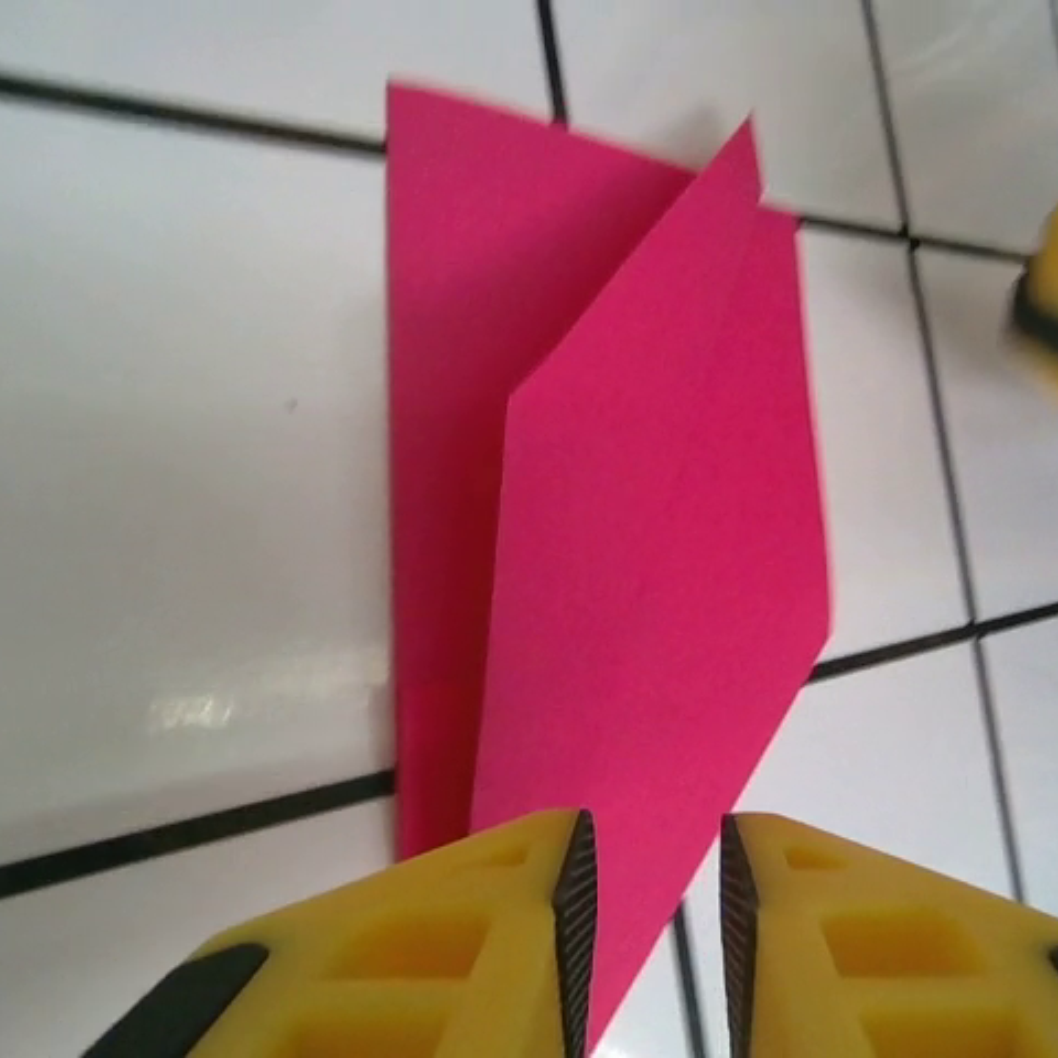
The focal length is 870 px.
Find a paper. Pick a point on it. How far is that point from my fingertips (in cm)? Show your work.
Where the fingertips would meet: at (659, 851), depth: about 9.4 cm
Paper: at (609, 563), depth: about 15.3 cm
Ahead = object depth - fingertip depth = 15.3 - 9.4 = 5.9 cm
Right of the fingertips: about -0.8 cm
Down from the fingertips: about -2.9 cm
Distance = sqrt(ahead^2 + right^2 + down^2) = sqrt(5.9^2 + (-0.8)^2 + (-2.9)^2) = 6.6 cm
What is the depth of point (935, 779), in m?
0.200
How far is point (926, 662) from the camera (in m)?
0.203
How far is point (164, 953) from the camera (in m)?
0.111
